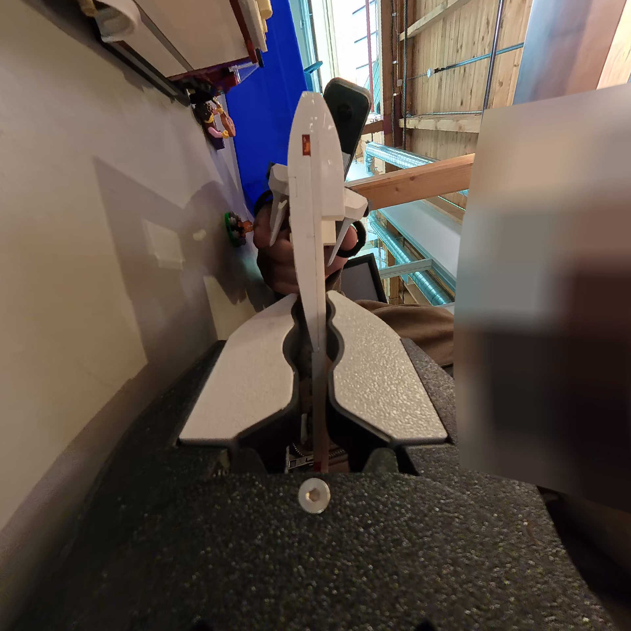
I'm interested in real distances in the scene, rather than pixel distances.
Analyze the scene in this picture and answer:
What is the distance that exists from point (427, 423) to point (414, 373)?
0.67 inches

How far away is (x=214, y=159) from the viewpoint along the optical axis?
0.241 m

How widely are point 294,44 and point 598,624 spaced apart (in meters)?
0.474

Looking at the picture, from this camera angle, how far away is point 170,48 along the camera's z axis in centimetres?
12.6

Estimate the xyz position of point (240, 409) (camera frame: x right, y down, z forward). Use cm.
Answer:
(-2.0, 2.5, 7.0)

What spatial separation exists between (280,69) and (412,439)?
0.426m

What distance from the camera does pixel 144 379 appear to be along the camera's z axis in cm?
9.9

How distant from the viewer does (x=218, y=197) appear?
0.228m

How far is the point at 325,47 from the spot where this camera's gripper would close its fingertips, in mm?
6918

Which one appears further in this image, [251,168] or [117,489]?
[251,168]

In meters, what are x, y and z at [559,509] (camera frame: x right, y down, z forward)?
(0.199, 0.158, 0.215)

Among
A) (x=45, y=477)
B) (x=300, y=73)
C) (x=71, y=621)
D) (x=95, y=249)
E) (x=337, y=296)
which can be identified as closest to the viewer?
(x=71, y=621)

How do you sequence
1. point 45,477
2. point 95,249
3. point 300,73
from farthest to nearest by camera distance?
point 300,73 → point 95,249 → point 45,477

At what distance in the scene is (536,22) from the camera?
1513 mm

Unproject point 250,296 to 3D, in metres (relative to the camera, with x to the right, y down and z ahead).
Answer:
(-0.066, -0.019, 0.266)

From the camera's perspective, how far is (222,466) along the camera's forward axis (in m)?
0.061

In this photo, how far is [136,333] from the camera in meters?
0.099

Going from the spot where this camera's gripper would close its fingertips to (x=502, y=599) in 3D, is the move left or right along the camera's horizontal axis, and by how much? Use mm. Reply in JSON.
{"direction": "right", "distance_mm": 28}

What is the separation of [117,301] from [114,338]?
0.54 inches

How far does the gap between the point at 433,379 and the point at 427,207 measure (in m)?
5.069

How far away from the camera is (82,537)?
4.8cm

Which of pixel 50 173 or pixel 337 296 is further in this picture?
pixel 337 296

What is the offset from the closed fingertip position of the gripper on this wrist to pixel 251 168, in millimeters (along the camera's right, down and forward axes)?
(-79, -171, 183)

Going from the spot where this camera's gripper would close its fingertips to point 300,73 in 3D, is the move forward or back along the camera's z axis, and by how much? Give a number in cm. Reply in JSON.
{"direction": "forward", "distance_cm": 17.3}

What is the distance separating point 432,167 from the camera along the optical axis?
1.701 meters

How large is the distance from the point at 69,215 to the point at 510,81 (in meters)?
4.365
